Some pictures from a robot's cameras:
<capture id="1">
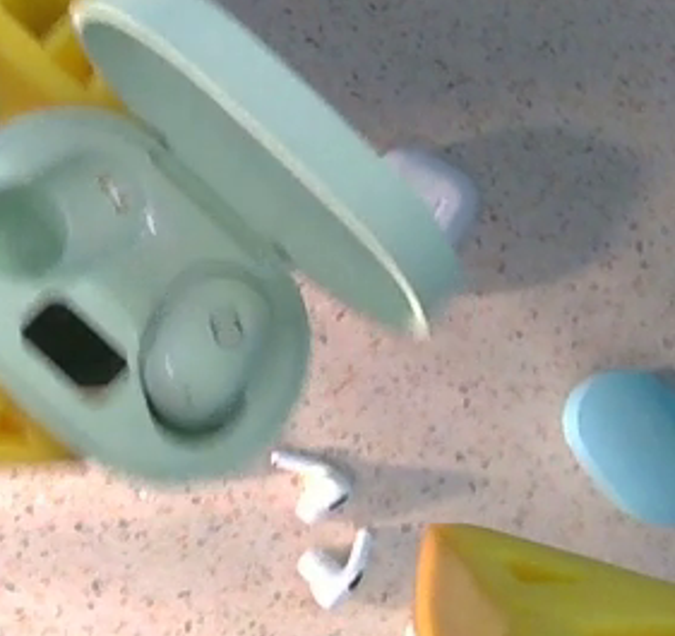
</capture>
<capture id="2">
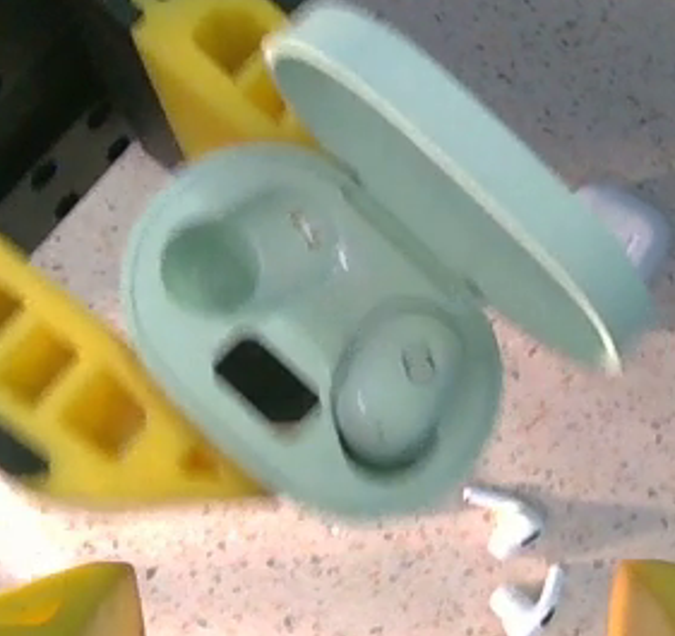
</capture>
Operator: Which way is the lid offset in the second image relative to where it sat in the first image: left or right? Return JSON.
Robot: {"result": "right"}
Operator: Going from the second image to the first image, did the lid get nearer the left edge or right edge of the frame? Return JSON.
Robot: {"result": "left edge"}
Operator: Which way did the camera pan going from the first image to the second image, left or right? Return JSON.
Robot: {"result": "left"}
